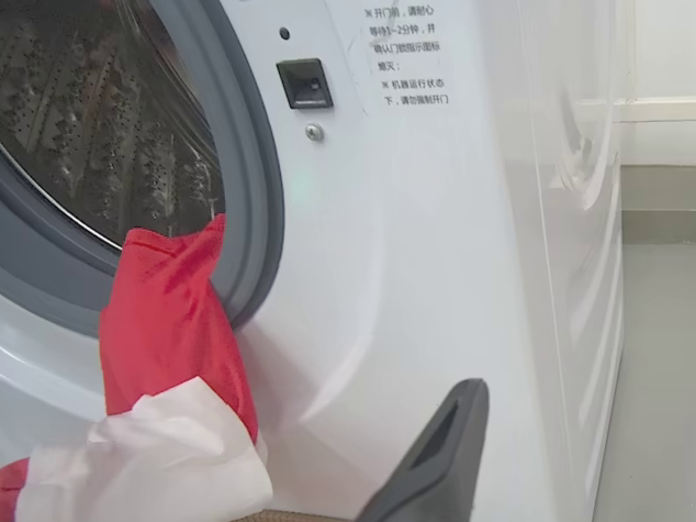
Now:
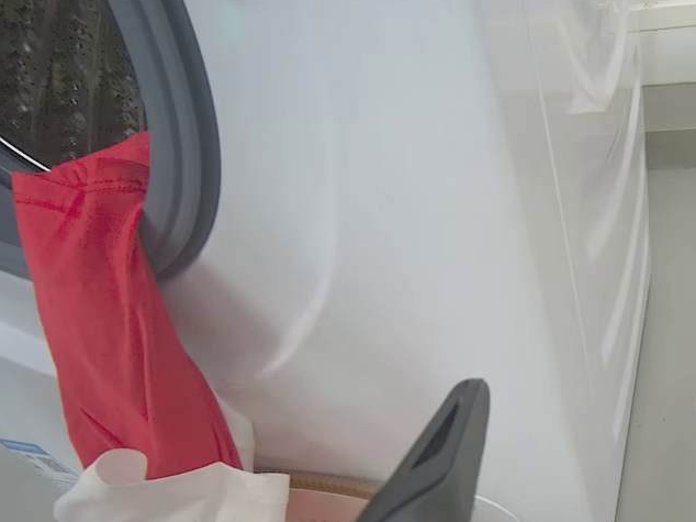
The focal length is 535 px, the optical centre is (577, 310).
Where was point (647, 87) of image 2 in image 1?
[625, 168]
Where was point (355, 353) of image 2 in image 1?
[373, 409]
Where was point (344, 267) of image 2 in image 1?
[376, 340]
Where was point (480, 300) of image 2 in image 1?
[485, 371]
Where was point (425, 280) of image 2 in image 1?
[442, 354]
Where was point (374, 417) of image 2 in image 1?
[381, 464]
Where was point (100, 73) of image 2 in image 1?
[140, 142]
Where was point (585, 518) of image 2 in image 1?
out of view
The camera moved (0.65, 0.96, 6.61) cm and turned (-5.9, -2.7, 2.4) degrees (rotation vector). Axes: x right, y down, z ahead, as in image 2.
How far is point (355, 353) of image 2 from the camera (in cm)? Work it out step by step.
Match in image 1: (373, 409)
Lens distortion: small
With the camera's turn undone = (373, 409) rotated by (5.9, 2.7, -2.4) degrees = (407, 359)
Disparity in x = 407 - 355 = 52 px
Pixels from centre = 407 - 577 = -170 px
Depth = (focal length * move right - pixels from centre * move ahead) / disparity = (535 * 0.65 - (-170) * 6.61) / 52 = (347.75 - (-1123.7)) / 52 = 1471.45 / 52 = 28.3 cm
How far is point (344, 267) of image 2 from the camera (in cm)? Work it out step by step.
Match in image 1: (376, 340)
Lens distortion: small
With the camera's turn undone = (376, 340) rotated by (5.9, 2.7, -2.4) degrees = (405, 293)
Disparity in x = 405 - 344 = 61 px
Pixels from centre = 405 - 577 = -172 px
Depth = (focal length * move right - pixels from centre * move ahead) / disparity = (535 * 0.65 - (-172) * 6.61) / 61 = (347.75 - (-1136.92)) / 61 = 1484.67 / 61 = 24.3 cm
